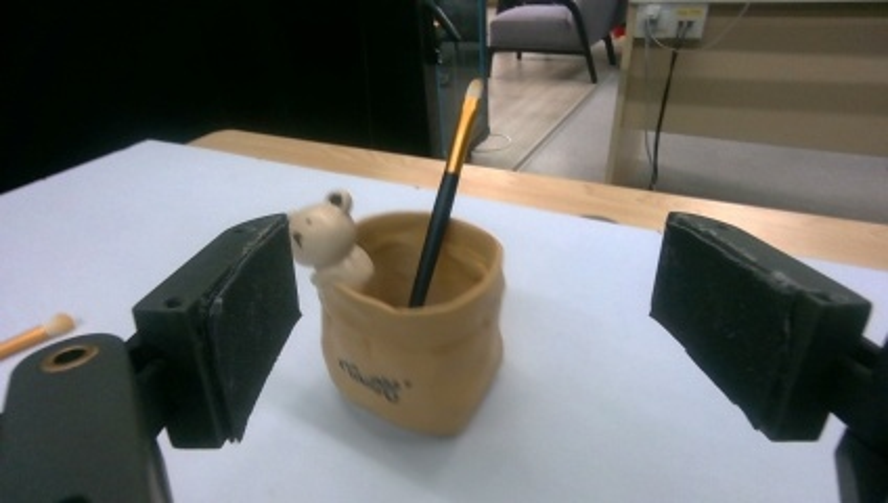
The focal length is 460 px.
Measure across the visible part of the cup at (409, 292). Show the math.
Real size ≈ 9.7 cm
Endpoints: (406, 427), (412, 211)
Apparent size = √((412 - 406)² + (427 - 211)²) = 216 px
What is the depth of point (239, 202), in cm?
41.1
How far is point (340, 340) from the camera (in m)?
0.19
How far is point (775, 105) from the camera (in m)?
1.20
